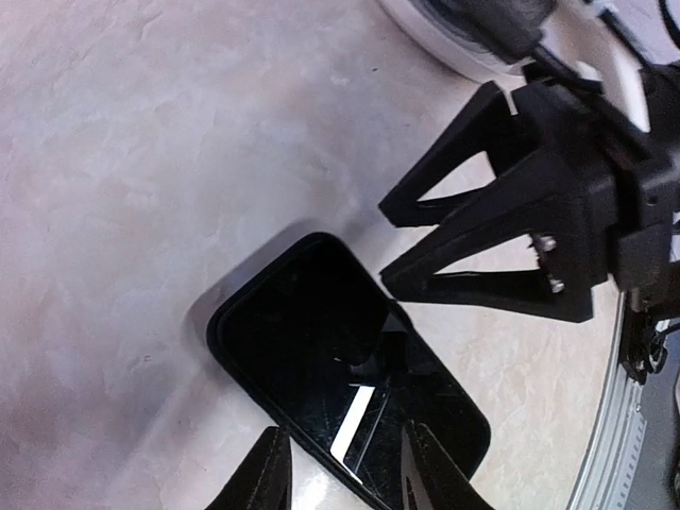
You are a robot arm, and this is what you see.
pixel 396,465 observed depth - 15.3 centimeters.
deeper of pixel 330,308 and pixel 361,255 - Pixel 361,255.
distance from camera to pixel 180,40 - 17.1 centimeters.
